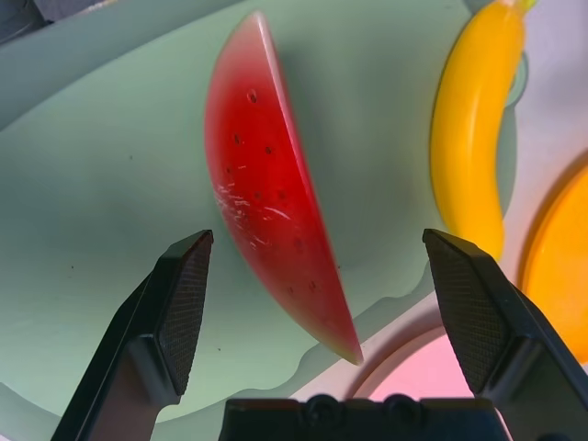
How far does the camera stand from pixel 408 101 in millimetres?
191

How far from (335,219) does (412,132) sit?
0.210ft

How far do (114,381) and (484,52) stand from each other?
0.216 m

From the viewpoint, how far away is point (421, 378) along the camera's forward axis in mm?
236

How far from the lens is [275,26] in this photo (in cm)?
15.5

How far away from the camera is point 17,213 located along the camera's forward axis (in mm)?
143

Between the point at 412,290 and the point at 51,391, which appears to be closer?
the point at 51,391

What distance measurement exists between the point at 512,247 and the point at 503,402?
211 mm

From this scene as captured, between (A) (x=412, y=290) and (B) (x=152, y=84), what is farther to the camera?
(A) (x=412, y=290)

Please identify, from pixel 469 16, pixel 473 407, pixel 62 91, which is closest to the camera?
pixel 473 407

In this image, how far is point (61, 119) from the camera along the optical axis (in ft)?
0.462

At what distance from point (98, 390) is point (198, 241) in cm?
5.4

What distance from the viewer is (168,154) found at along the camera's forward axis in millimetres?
159

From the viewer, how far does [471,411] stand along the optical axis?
0.061 metres

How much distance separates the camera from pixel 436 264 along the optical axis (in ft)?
0.390

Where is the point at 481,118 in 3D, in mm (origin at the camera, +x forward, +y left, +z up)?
(195, -105, 55)

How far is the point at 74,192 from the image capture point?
0.149 meters

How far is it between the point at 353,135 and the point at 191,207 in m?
0.088

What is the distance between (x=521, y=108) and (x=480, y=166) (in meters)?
0.062

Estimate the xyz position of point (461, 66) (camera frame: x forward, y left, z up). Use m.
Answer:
(0.190, -0.091, 0.081)

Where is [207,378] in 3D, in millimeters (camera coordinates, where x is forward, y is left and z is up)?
(190, 43, -84)

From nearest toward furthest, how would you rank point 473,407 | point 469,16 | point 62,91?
point 473,407 < point 62,91 < point 469,16
